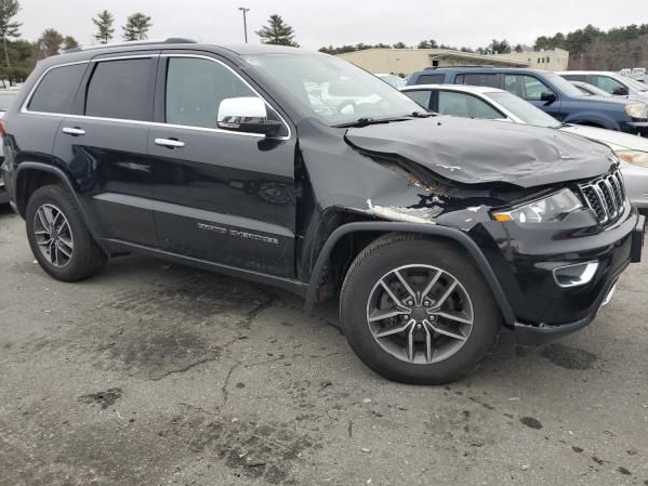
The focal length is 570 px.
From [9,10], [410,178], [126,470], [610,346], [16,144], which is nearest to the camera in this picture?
[126,470]

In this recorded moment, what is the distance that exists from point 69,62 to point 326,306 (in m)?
2.84

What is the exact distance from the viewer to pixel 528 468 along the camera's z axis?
2.39m

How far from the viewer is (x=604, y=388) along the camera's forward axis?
9.90 feet

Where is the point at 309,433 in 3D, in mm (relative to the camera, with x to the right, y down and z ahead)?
(-66, 897, 2672)

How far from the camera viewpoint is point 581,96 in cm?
848

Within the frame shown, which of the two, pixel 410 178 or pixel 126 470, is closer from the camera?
pixel 126 470

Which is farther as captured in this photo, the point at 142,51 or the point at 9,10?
the point at 9,10

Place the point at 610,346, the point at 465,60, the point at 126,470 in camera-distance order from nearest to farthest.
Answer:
the point at 126,470, the point at 610,346, the point at 465,60

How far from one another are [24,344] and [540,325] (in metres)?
3.16

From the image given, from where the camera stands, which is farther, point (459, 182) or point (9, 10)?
point (9, 10)

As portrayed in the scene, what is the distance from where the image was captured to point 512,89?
8881mm

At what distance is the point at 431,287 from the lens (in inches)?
114

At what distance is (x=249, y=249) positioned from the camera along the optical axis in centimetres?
351

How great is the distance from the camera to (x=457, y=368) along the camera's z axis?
293 centimetres

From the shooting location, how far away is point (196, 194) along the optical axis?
12.0 feet

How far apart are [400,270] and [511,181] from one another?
2.28ft

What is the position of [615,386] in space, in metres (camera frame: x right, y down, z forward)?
(1.55, 0.76, 3.03)

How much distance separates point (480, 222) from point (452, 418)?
0.96 meters

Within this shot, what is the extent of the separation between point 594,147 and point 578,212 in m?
0.89

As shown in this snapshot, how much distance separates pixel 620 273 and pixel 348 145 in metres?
1.59

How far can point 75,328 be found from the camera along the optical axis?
12.8 feet

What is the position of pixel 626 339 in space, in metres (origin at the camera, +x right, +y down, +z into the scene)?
(1.90, 0.60, 3.57)
